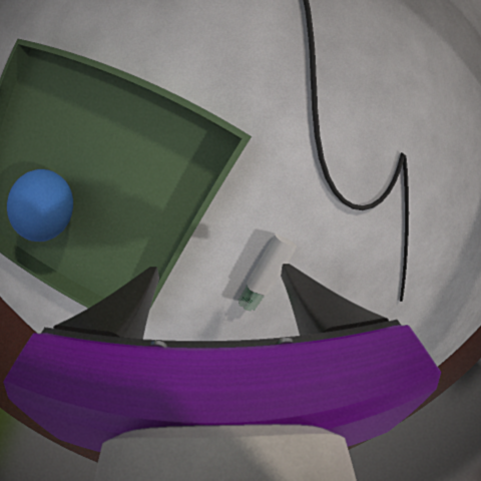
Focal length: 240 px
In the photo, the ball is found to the left of the gripper.
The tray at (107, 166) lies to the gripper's left.
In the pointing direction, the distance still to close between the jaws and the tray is 3 centimetres.
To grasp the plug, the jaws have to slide right.
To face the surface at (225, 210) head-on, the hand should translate 0 centimetres to the right and 2 centimetres up.
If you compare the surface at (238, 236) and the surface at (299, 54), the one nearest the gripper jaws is the surface at (238, 236).
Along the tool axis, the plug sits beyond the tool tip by 2 centimetres.
